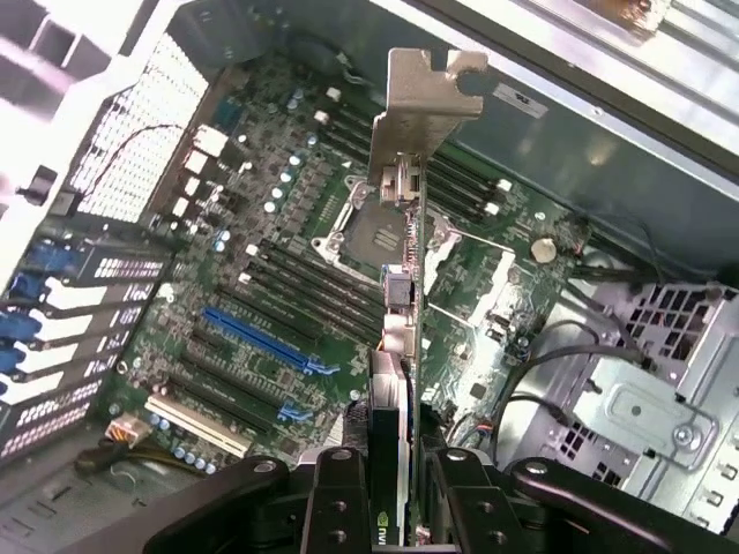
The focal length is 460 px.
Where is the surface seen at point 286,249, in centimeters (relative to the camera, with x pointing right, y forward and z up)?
(-6.3, 35.3, 2.5)

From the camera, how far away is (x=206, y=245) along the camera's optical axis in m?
0.359

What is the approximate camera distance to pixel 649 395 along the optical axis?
284 millimetres

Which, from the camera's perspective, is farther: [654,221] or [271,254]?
[271,254]

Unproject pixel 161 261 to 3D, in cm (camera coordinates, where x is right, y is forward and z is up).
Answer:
(-15.6, 34.1, 1.6)

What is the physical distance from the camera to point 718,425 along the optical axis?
0.284m

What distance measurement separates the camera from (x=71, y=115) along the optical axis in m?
0.208

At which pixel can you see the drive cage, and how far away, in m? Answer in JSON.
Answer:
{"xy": [648, 392], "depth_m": 0.284}

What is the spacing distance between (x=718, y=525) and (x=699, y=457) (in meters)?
0.046

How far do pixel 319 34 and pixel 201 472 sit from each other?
1.093 feet

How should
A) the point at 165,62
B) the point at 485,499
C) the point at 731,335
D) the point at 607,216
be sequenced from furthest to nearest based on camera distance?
the point at 607,216 → the point at 731,335 → the point at 165,62 → the point at 485,499

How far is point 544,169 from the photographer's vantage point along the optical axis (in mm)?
314

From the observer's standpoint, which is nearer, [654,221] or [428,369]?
[654,221]

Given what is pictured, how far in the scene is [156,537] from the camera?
0.075m

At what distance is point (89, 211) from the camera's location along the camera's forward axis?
0.264 m

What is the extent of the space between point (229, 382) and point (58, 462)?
0.120m

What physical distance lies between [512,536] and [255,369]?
0.309m

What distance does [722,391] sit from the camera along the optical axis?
0.284 m
